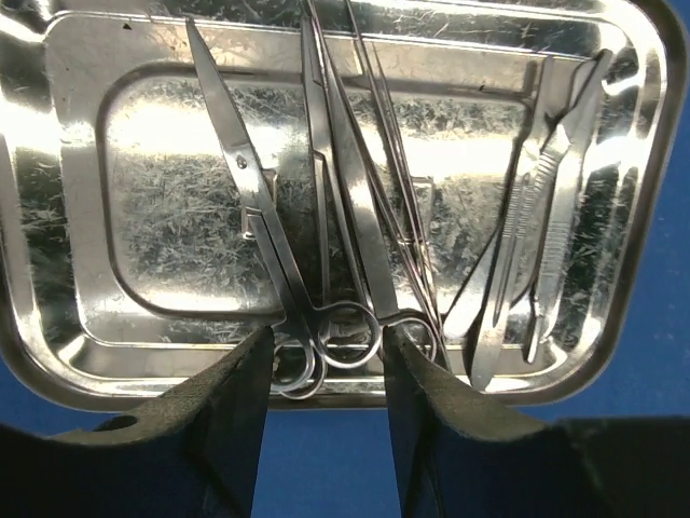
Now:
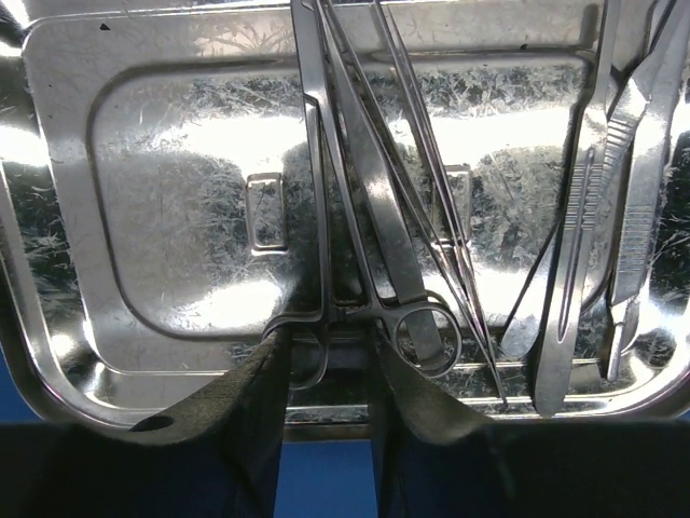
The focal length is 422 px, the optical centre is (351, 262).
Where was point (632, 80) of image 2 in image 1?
[560, 126]
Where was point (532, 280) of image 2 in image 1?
[473, 274]
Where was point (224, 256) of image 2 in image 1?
[217, 240]
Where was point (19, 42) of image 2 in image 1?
[42, 29]
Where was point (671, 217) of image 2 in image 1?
[581, 234]
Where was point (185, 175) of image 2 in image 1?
[189, 165]
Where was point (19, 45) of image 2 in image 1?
[42, 32]
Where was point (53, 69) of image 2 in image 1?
[72, 57]
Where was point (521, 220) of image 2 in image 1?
[470, 227]
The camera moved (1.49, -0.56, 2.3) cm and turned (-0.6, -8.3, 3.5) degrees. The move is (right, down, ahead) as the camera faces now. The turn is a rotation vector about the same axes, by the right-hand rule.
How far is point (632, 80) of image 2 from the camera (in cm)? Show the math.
Same point in image 1: (560, 126)
Lens distortion: small
Corrected for the turn = (560, 126) rotated by (0.6, 8.3, -3.5) degrees = (634, 93)
Disparity in y = 93 - 80 = 13 px
Pixels from centre = 93 - 262 = -169 px
Depth = (focal length * move down - pixels from centre * move ahead) / disparity = (422 * (-0.56) - (-169) * 2.3) / 13 = (-236.32 - (-388.7)) / 13 = 152.38 / 13 = 11.7 cm
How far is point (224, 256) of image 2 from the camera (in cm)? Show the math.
Same point in image 1: (217, 240)
Lens distortion: small
Corrected for the turn = (217, 240) rotated by (0.6, 8.3, -3.5) degrees = (281, 243)
Disparity in x = 281 - 224 = 57 px
Pixels from centre = 281 - 351 = -70 px
Depth = (focal length * move right - pixels from centre * move ahead) / disparity = (422 * 1.49 - (-70) * 2.3) / 57 = (628.78 - (-161)) / 57 = 789.78 / 57 = 13.9 cm
